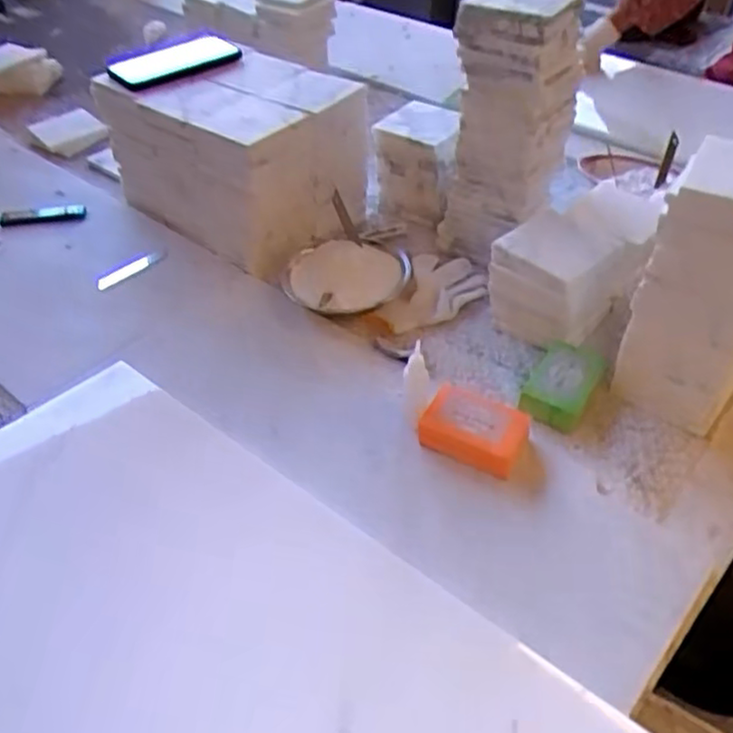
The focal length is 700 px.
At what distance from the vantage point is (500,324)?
0.827m

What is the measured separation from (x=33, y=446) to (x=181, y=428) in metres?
0.134

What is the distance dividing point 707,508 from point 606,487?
0.090 metres

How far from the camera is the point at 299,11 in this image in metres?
1.251

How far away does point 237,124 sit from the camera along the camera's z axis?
32.74 inches

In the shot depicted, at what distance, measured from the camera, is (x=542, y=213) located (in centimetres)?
83.6

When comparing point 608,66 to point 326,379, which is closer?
point 326,379

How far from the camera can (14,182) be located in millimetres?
1110

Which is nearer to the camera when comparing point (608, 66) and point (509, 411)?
point (509, 411)

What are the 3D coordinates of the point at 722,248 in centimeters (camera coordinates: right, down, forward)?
(29.4, -9.8, 58.0)

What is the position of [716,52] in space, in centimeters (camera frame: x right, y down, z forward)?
(76.8, -68.8, 154.1)

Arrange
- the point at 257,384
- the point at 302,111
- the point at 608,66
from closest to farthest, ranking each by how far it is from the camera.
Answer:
the point at 257,384, the point at 302,111, the point at 608,66

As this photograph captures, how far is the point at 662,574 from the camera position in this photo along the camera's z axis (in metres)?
0.584

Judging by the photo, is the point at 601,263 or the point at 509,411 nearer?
the point at 509,411

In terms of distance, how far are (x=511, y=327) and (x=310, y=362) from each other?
23.8 centimetres

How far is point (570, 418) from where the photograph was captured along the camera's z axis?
0.698m

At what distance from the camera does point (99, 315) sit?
2.834 ft

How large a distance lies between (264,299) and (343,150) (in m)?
0.233

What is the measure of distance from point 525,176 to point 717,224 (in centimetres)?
32.2

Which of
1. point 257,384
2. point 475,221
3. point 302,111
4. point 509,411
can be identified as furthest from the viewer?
point 475,221

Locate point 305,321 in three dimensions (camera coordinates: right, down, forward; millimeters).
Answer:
(-72, -53, 827)

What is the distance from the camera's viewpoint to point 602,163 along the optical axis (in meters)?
1.041

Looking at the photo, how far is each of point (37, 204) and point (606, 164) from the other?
2.792 ft
